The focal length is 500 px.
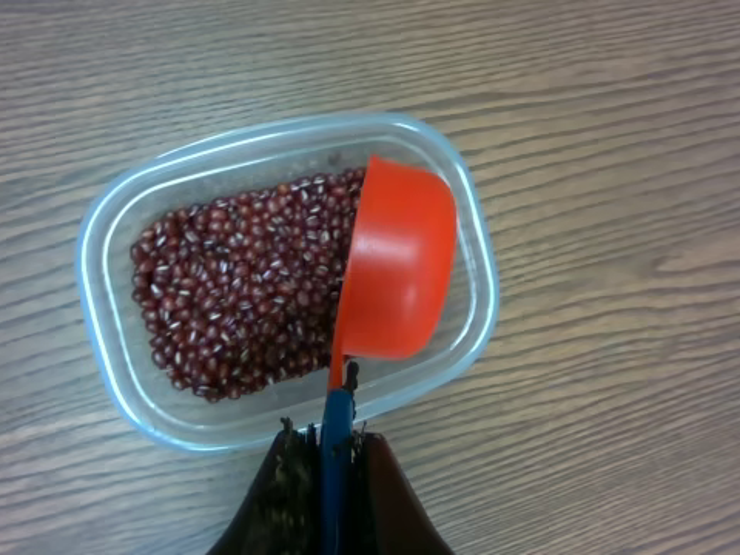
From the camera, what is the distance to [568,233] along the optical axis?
0.982ft

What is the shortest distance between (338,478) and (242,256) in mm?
160

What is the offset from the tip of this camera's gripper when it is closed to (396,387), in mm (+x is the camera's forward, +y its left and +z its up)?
(109, -15, -10)

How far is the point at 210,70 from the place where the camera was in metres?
0.26

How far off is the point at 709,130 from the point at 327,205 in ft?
0.84

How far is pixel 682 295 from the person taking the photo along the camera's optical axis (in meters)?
0.32

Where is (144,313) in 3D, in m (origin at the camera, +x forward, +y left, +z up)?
(0.205, 0.094, -0.015)

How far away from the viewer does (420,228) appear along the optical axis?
0.14m

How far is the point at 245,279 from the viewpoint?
0.22 metres

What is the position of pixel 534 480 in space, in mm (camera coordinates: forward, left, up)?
(292, -94, -117)

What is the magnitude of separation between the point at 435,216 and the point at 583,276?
0.20m

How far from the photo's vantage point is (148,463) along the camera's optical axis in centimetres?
24.6

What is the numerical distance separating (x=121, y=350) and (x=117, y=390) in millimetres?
14

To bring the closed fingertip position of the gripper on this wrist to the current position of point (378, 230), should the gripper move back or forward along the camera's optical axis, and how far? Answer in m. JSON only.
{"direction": "forward", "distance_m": 0.038}

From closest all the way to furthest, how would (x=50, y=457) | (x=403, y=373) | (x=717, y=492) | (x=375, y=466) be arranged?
(x=375, y=466) < (x=403, y=373) < (x=50, y=457) < (x=717, y=492)

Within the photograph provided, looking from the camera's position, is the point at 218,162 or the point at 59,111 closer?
the point at 218,162

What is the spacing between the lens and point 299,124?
0.630 feet

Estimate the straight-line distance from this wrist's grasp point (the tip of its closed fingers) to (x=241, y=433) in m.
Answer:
0.11

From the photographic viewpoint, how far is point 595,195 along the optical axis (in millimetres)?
304

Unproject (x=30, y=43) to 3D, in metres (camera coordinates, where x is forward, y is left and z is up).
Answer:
(0.237, 0.168, 0.116)

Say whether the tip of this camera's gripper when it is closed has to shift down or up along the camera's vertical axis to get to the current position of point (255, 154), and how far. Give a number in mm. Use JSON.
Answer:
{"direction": "up", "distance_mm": 83}

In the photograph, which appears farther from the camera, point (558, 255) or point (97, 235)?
point (558, 255)

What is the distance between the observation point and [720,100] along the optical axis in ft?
1.07

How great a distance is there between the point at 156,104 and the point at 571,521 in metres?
0.33

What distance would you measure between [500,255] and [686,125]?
0.498 feet

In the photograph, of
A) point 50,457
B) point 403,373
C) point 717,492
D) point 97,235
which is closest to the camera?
point 97,235

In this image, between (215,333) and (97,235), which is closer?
(97,235)
